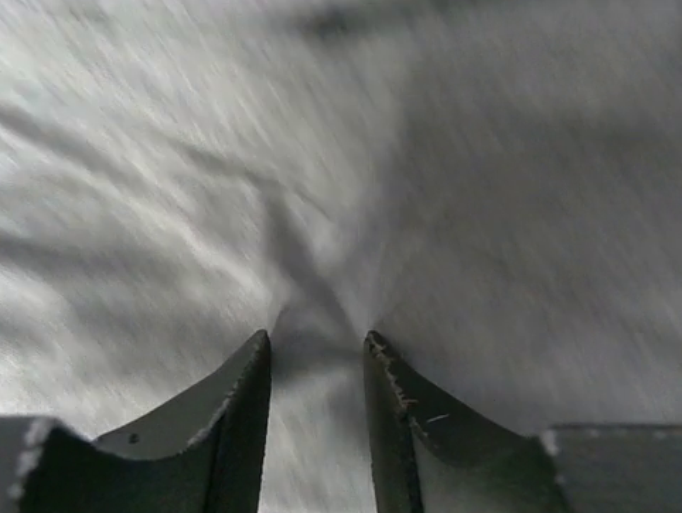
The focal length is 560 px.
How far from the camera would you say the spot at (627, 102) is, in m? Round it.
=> 0.12 m
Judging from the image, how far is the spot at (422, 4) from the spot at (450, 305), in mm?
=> 73 mm
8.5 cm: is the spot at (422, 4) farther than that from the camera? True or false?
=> true
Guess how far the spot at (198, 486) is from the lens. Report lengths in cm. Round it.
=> 6 cm
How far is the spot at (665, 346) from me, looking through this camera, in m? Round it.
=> 0.13 m
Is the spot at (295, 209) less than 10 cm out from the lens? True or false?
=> false
